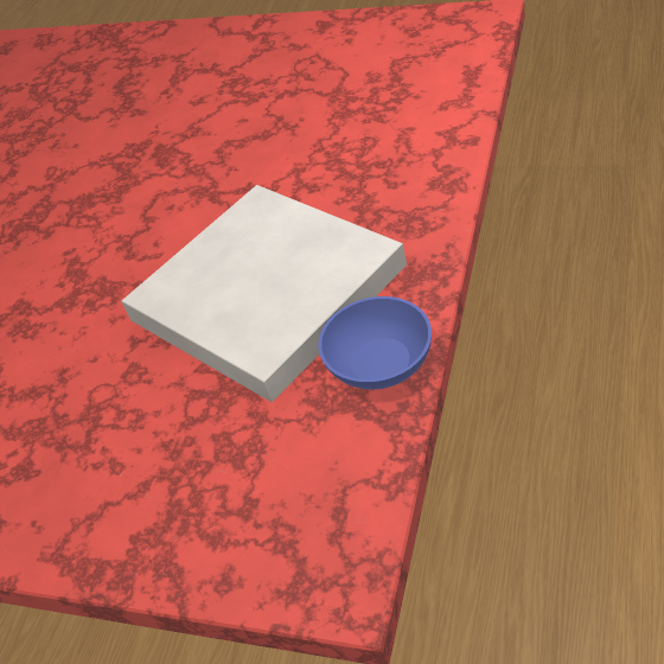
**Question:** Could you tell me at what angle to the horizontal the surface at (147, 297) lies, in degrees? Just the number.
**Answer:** 0

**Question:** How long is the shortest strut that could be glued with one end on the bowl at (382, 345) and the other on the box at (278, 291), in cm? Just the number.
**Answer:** 0.7

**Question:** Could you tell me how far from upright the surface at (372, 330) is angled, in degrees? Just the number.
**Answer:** 50

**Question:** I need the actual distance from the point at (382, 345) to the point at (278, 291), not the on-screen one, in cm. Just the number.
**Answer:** 11.7

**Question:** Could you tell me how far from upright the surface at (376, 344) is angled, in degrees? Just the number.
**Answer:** 88

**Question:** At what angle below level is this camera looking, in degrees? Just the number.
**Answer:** 46

